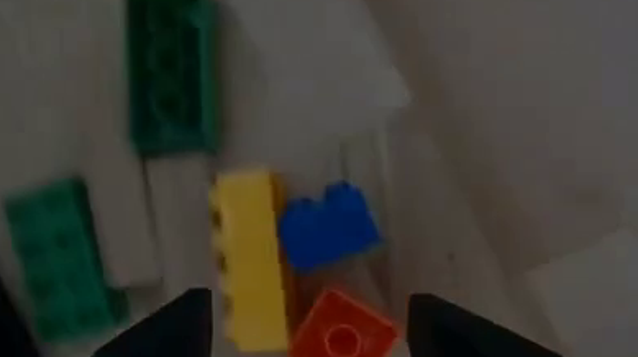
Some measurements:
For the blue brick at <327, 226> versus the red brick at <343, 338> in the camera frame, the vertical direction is up.
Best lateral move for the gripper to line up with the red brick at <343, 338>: right.
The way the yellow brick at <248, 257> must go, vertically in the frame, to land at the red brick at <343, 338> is down.
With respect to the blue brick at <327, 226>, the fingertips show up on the left side of the frame.
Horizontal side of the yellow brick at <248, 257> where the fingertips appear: right
